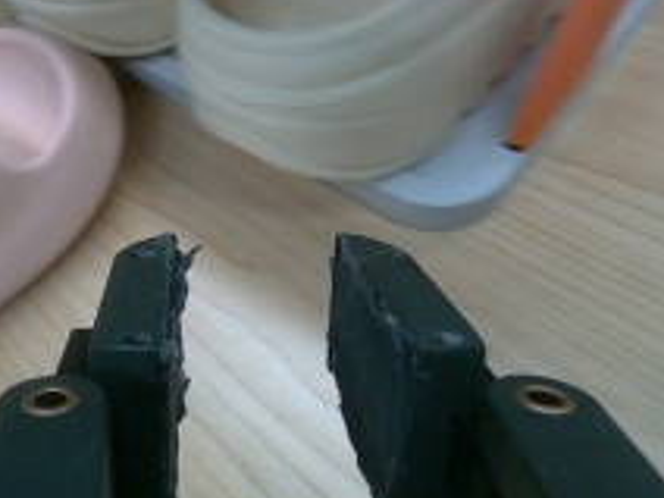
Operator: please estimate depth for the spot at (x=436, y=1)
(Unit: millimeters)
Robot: 172 millimeters
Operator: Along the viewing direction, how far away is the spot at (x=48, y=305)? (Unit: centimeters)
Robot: 20.7 centimeters
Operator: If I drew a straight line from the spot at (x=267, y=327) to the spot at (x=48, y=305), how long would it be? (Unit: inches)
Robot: 2.9 inches
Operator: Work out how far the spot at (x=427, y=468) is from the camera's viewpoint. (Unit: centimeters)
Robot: 8.2 centimeters
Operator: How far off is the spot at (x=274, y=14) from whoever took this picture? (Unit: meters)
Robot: 0.204 meters
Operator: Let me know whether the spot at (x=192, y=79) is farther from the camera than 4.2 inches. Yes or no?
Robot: Yes
